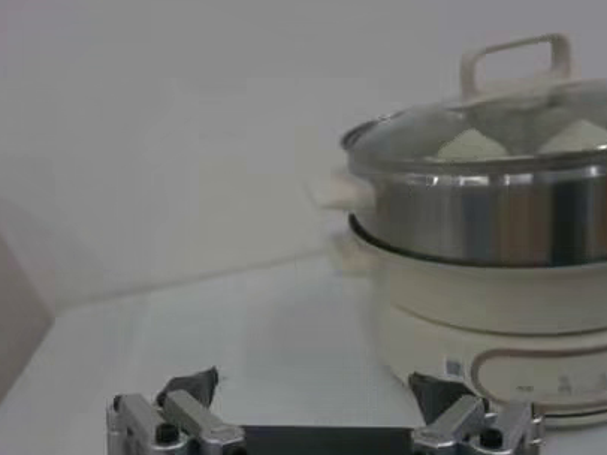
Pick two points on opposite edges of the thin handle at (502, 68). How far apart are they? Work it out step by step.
True span: about 15.8 cm
Endpoints: (460, 78), (570, 53)
Span in pixels = sqrt((570 - 460)^2 + (78 - 53)^2) = 113 px
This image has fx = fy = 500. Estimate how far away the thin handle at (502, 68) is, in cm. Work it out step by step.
Depth = focal length * true span / span in pixels = 500 * 15.8 / 113 = 69.9 cm
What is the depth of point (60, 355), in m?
0.618
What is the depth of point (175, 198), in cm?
69.6
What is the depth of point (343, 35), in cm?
63.5
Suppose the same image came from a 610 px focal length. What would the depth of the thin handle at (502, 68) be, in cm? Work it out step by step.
Depth = focal length * true span / span in pixels = 610 * 15.8 / 113 = 85.3 cm
